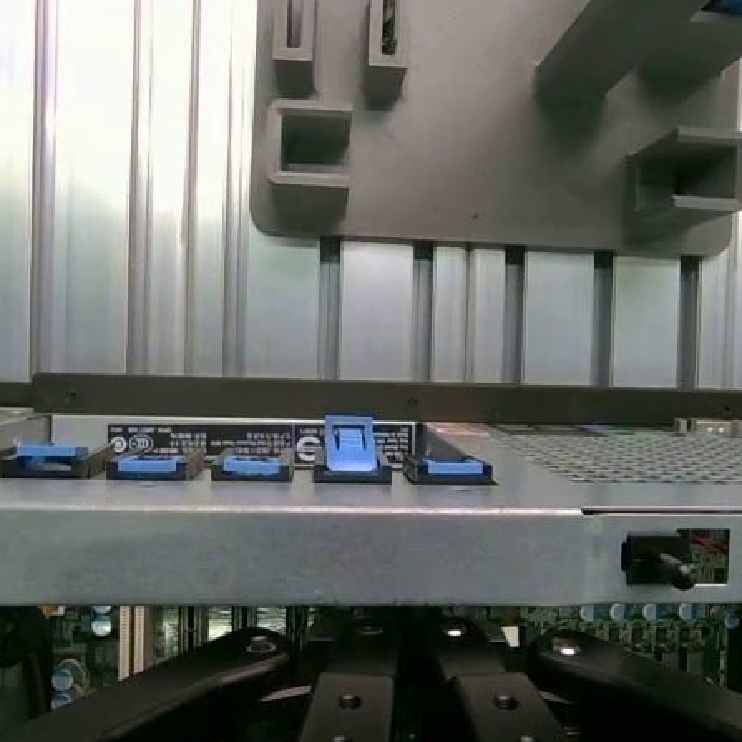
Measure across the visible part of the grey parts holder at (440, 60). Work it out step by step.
Physical size ≈ 20.8 cm
Edges: (256, 95), (735, 113)
Size in pixels = √((735 − 256)² + (113 − 95)²) = 479 px
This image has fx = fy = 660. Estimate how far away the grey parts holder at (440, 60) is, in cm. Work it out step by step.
Distance = focal length × physical size ÷ size in pixels = 660 × 20.8 ÷ 479 = 28.7 cm
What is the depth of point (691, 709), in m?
0.084
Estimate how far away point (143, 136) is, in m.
0.269
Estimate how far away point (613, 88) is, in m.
0.278
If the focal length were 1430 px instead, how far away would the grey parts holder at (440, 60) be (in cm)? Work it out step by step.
Distance = focal length × physical size ÷ size in pixels = 1430 × 20.8 ÷ 479 = 62.1 cm
